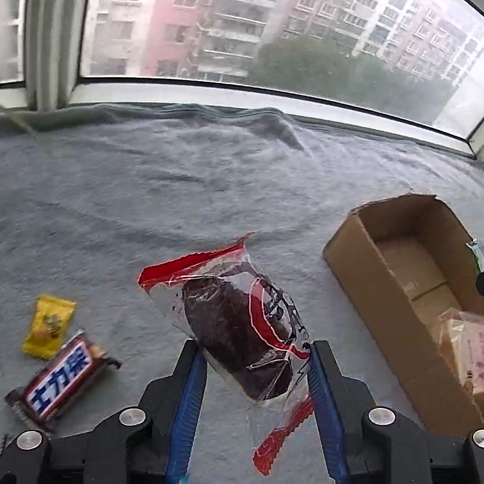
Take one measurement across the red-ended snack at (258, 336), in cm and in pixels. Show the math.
Physical span ~ 3.4 cm
Opposite edges: (212, 366), (297, 312)
Apparent span = sqrt((297 - 212)**2 + (366 - 312)**2) = 101 px
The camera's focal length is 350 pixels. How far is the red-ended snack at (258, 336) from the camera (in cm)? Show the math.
Distance = focal length * physical span / apparent span = 350 * 3.4 / 101 = 11.8 cm
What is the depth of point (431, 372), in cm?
24.8
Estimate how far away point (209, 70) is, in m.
0.422
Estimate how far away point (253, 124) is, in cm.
43.9
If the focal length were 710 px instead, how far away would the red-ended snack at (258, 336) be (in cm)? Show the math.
Distance = focal length * physical span / apparent span = 710 * 3.4 / 101 = 23.9 cm
